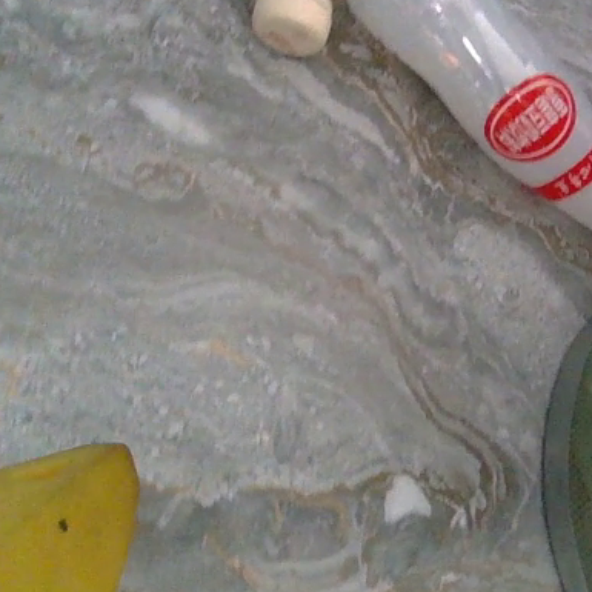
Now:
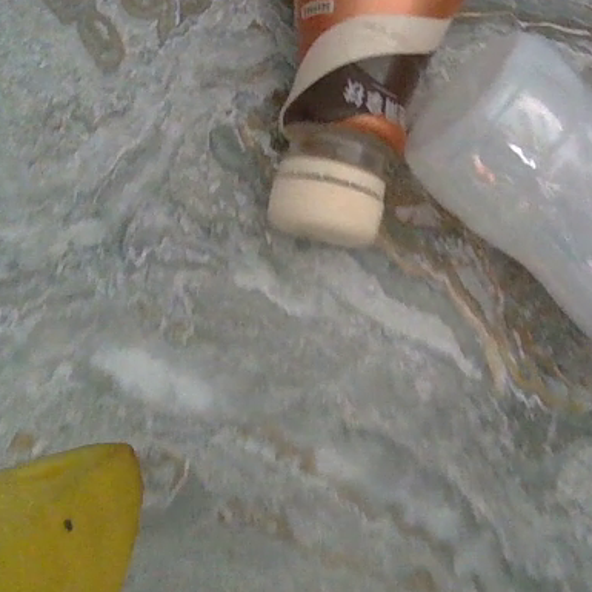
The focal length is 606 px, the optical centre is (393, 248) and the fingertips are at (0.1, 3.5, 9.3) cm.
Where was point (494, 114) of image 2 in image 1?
out of view
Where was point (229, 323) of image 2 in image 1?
[223, 95]
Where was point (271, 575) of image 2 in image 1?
[249, 257]
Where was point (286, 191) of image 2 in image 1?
out of view
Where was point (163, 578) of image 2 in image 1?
[176, 243]
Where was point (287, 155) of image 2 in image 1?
out of view
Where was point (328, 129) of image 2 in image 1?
out of view
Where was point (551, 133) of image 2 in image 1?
out of view
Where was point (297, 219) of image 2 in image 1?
[274, 17]
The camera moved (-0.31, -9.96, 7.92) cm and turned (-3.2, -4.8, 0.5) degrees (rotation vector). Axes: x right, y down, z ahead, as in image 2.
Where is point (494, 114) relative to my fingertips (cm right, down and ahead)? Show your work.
Same point in image 1: out of view, so can't triangulate
Depth by eye: about 15.9 cm
Right of the camera = (x - centre x) * depth / focal length = (494 - 393) * 15.9 / 606 = 2.7 cm
Down from the camera = (y - centre y) * depth / focal length = (114 - 248) * 15.9 / 606 = -3.5 cm
From the fingertips = (right, down, depth) - fingertips = (2.7, -3.5, 15.9) - (0.1, 3.5, 9.3) = (2.6, -7.0, 6.6) cm
Would closing now pinch that exact spot? no
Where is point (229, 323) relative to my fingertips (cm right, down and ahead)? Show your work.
Same point in image 1: (223, 95)
Lens distortion: small
With the camera's turn undone = (223, 95) rotated by (3.2, 4.8, -0.5) degrees = (273, 63)
Disparity in y = 63 - 323 = -260 px
Pixels from centre = 63 - 248 = -185 px
Depth = (focal length * move down - pixels from centre * move ahead) / disparity = (606 * (-9.96) - (-185) * 7.92) / (-260) = (-6035.76 - (-1465.2)) / (-260) = -4570.56 / (-260) = 17.6 cm
Right of the camera = (x - centre x) * depth / focal length = (229 - 393) * 17.6 / 606 = -4.8 cm
Down from the camera = (y - centre y) * depth / focal length = (323 - 248) * 17.6 / 606 = 2.2 cm
From the fingertips = (right, down, depth) - fingertips = (-4.8, 2.2, 17.6) - (0.1, 3.5, 9.3) = (-4.9, -1.3, 8.3) cm
Would closing now pinch that exact spot? no
